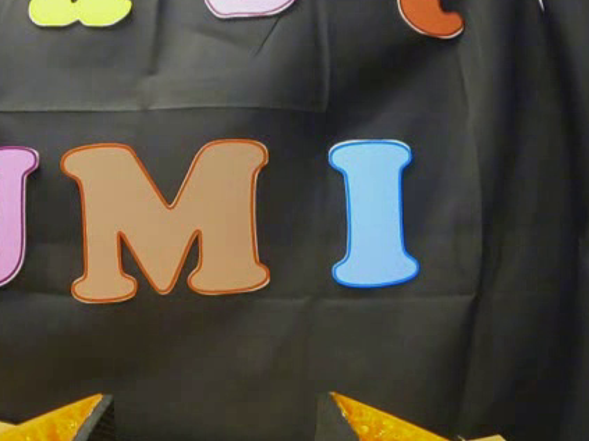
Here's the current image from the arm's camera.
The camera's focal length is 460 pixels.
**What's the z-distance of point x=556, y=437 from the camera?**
78.0 cm

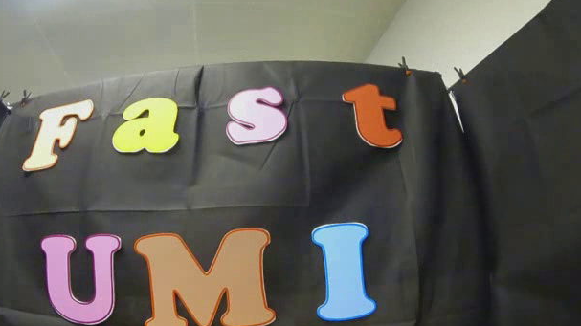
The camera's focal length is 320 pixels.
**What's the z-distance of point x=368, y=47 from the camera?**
256.9 cm

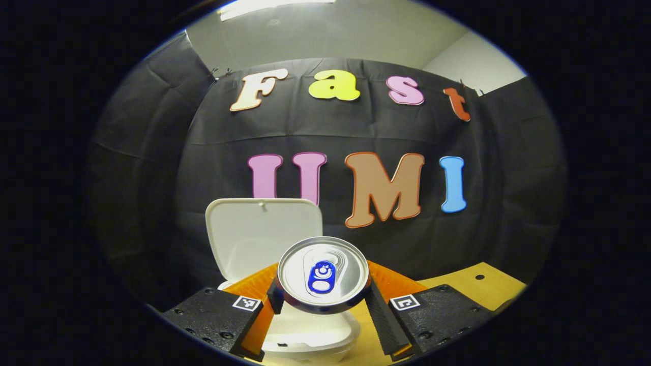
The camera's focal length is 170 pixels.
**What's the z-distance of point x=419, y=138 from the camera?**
56.2 cm

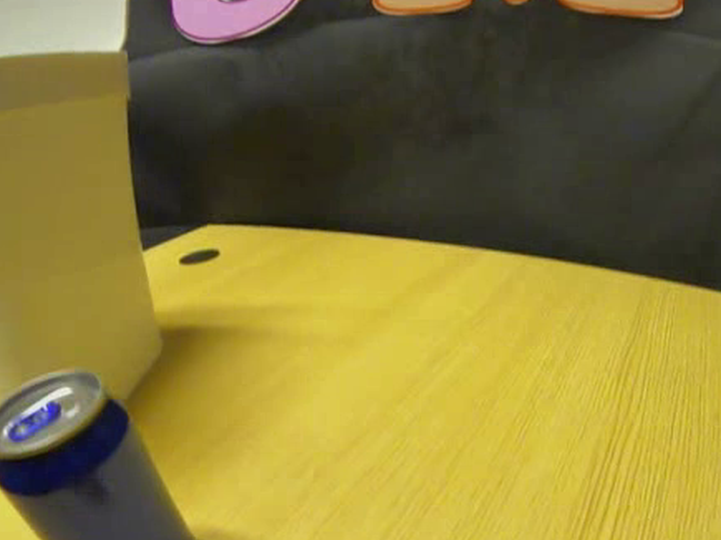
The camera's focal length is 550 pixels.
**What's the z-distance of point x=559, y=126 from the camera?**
56.2 cm

